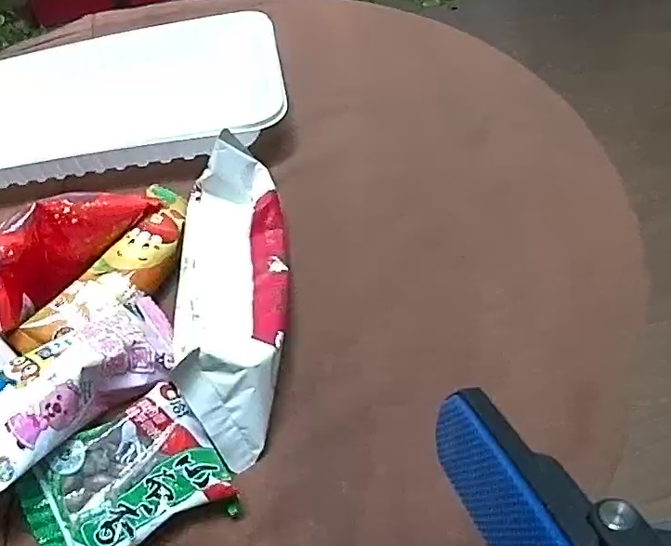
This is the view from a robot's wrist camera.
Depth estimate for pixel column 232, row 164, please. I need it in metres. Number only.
0.284

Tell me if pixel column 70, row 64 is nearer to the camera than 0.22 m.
no

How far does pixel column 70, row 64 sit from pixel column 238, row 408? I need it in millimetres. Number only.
411

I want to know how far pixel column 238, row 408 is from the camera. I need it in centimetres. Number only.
20.4

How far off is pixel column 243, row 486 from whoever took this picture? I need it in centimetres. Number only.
20.7

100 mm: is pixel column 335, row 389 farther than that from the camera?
yes

